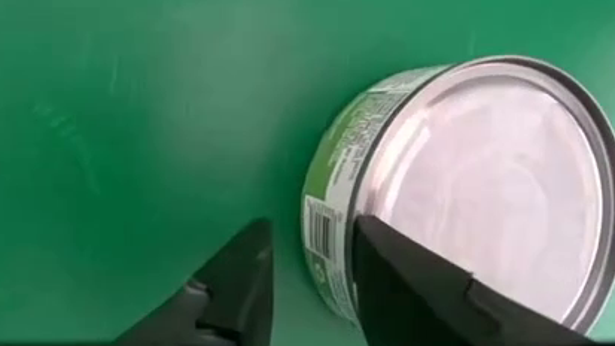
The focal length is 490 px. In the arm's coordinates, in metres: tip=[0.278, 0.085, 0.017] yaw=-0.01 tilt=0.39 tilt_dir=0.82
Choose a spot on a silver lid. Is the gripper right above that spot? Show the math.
Silver lid: pixel (496, 181)
Where the gripper would land: (295, 228)
Offset right in the picture ≈ 0.049 m
Offset up in the picture ≈ 0.012 m
Picture right, in the arm's axes = (cos(yaw), sin(yaw)) = (cos(-0.01), sin(-0.01)) = (1.000, -0.010)
Picture up, in the arm's axes = (-sin(yaw), cos(yaw)) = (0.010, 1.000)
Move = offset right × picture right + offset up × picture up = 0.049 × (1.000, -0.010) + 0.012 × (0.010, 1.000) = (0.049, 0.012) m
Goal = tip + move = (0.278, 0.085) + (0.049, 0.012) = (0.327, 0.097) m
Length of the move = √(0.049² + 0.012²) = 0.050 m
Lined up (within 0.02 m)? 0.050 ≥ 0.02, so no
